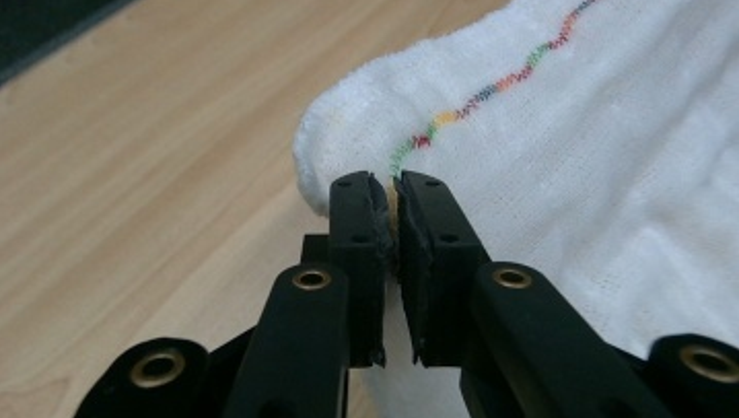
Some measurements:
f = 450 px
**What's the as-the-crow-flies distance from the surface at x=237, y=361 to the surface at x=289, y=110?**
18.5 cm

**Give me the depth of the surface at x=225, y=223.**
19.9 cm

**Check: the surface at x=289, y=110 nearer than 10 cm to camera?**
no

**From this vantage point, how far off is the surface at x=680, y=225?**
18.4 cm

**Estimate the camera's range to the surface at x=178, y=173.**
21.6 cm

